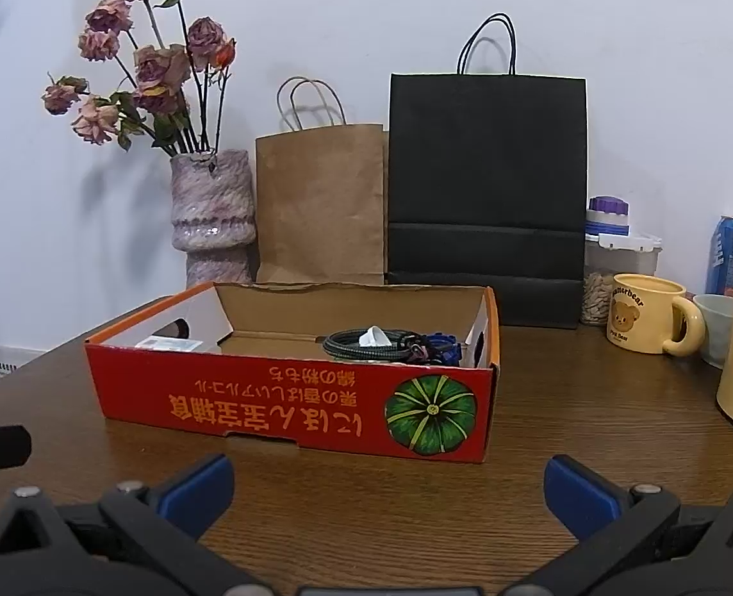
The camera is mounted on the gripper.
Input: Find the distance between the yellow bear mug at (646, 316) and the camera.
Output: roughly 47.1 cm
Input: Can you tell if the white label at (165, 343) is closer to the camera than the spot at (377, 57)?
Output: yes
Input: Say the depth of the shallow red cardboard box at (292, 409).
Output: roughly 31.4 cm
